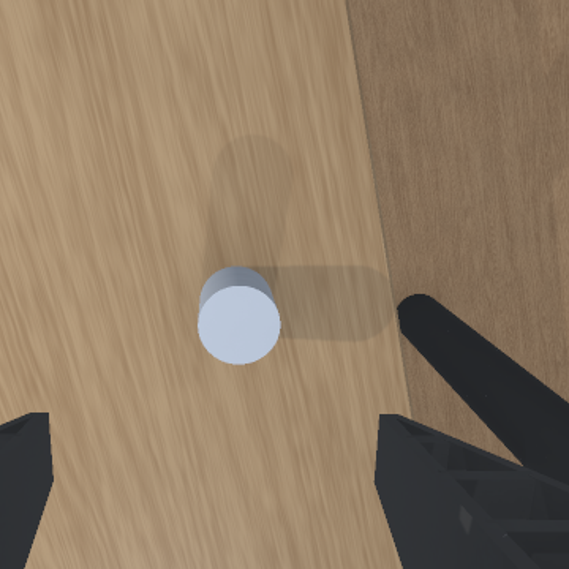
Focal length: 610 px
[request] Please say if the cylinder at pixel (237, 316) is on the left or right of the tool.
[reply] right
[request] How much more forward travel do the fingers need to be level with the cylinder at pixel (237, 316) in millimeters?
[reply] approximately 184 millimetres
